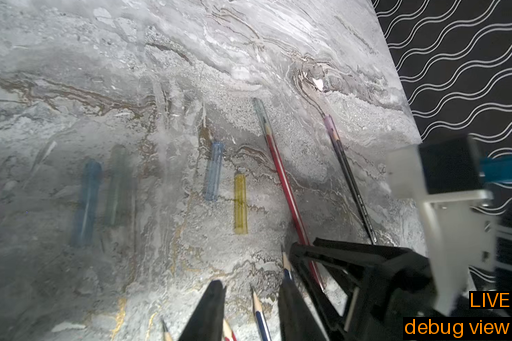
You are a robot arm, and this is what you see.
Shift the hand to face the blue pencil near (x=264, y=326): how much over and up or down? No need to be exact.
1 centimetre right, 10 centimetres down
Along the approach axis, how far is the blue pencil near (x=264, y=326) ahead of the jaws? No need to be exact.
4 centimetres
